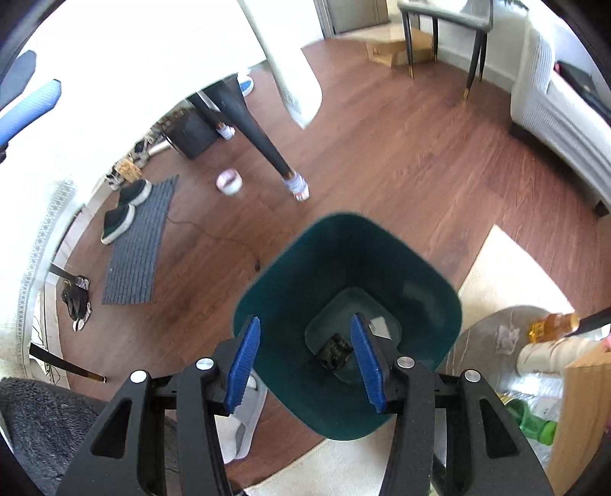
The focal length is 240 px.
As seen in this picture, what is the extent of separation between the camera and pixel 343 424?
0.715ft

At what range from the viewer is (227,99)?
0.350 meters

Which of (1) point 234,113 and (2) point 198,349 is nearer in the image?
(1) point 234,113

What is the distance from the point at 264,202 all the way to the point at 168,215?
16.47 inches

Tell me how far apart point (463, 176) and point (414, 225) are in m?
0.257

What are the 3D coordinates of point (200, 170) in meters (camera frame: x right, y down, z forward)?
(-0.421, -0.350, 0.835)

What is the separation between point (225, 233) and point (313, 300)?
368 millimetres

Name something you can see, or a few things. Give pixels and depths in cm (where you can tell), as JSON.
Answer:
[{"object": "bin", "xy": [343, 251], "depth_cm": 36.5}, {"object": "amber bottle", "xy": [553, 324]}, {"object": "low round table", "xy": [481, 355], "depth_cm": 29.0}, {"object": "pale scrap", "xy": [379, 326], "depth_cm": 45.5}, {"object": "green bottle", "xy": [535, 424]}]

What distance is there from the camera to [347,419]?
234 millimetres

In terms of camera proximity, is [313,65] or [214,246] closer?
[214,246]

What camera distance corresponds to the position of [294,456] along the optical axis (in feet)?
1.309

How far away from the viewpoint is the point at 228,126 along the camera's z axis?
848 millimetres

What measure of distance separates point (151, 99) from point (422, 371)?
14.57 inches

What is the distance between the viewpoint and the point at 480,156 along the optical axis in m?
0.567

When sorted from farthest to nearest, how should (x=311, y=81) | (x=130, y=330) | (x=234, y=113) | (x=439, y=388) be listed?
(x=130, y=330)
(x=234, y=113)
(x=311, y=81)
(x=439, y=388)

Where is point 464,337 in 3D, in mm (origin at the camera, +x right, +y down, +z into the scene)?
(270, 135, 313)

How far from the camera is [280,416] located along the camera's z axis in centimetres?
44.7

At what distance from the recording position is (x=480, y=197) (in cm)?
52.0
